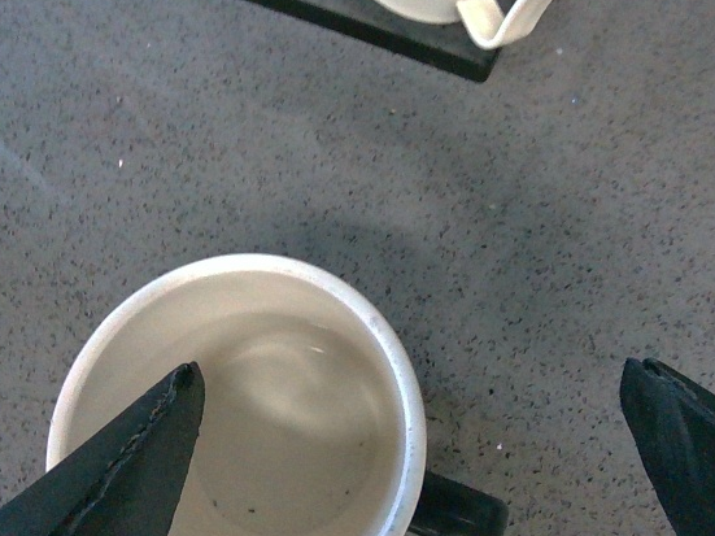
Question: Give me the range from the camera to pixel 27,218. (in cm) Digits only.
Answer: 25.0

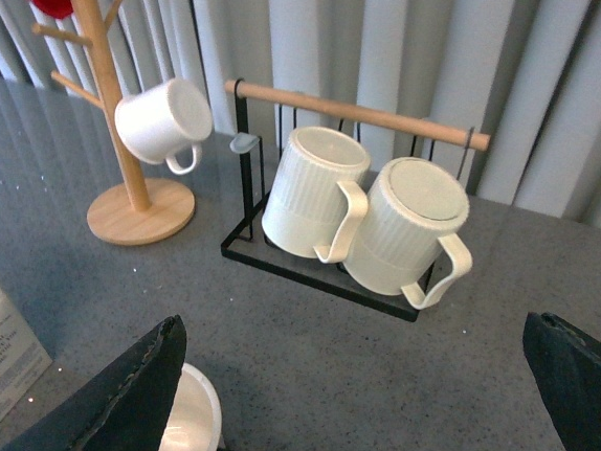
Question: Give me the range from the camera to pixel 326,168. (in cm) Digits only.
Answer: 33.5

